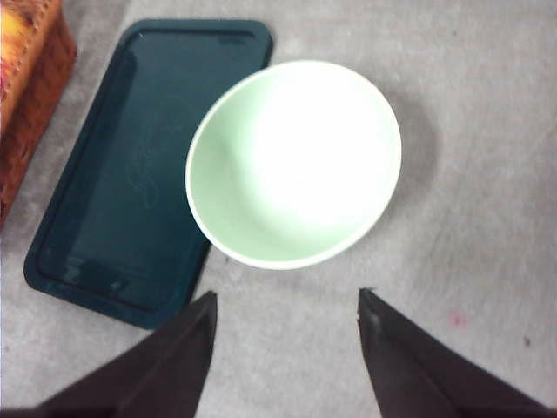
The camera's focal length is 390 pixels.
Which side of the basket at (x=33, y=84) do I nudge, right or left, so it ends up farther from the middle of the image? right
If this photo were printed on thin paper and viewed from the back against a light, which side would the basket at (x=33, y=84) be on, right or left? right
